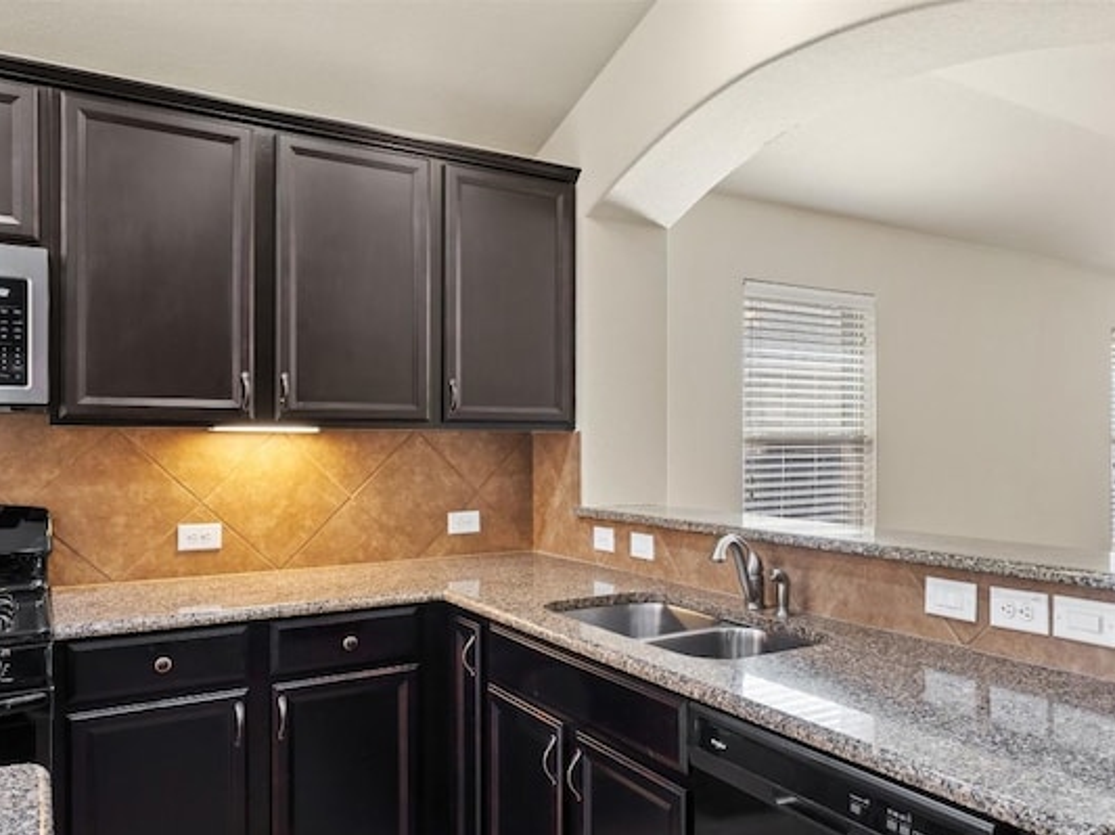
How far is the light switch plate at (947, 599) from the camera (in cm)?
199.0
